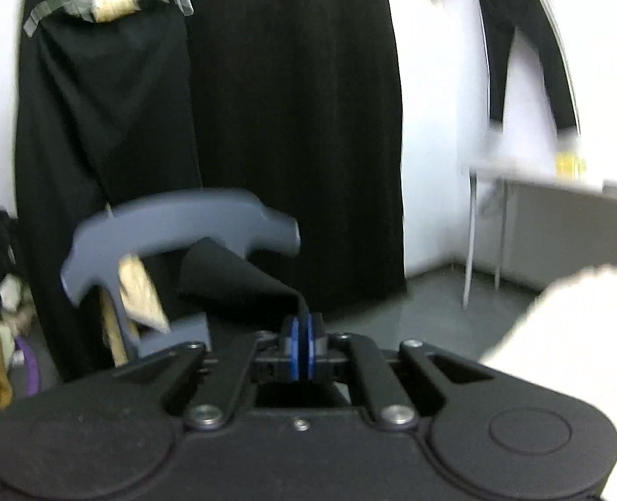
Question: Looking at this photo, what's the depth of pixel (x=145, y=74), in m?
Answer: Approximately 0.691 m.

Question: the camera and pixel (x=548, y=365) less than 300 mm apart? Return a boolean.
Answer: False

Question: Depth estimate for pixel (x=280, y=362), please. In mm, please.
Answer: About 90 mm from the camera.

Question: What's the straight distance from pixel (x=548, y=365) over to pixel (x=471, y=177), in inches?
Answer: Approximately 49.6 in.

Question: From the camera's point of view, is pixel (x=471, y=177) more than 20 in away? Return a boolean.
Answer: True

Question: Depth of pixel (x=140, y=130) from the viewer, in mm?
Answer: 727 mm.

